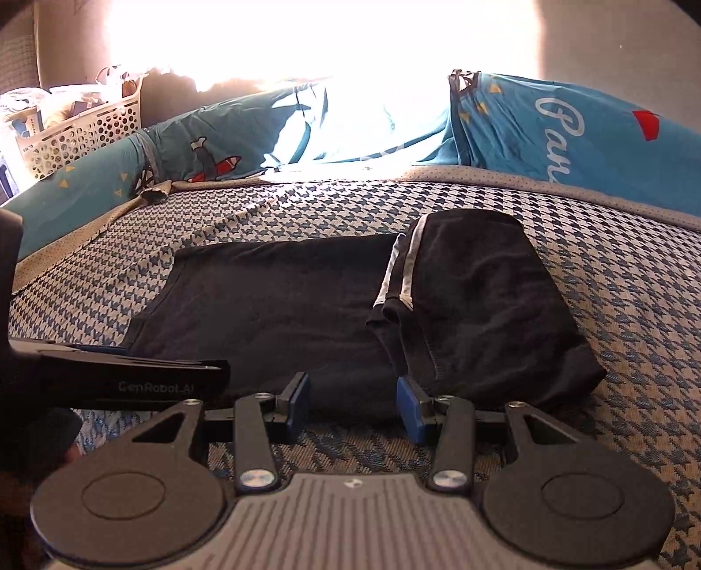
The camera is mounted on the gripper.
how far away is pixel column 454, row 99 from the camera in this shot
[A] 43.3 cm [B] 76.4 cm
[A]
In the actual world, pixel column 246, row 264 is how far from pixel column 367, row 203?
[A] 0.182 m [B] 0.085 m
[A]
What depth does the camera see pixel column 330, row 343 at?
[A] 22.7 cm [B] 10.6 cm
[A]
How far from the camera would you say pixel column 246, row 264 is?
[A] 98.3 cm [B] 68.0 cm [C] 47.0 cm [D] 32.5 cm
[D]
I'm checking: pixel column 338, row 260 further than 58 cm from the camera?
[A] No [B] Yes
[A]
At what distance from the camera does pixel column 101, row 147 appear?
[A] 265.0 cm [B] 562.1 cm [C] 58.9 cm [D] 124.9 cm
[C]
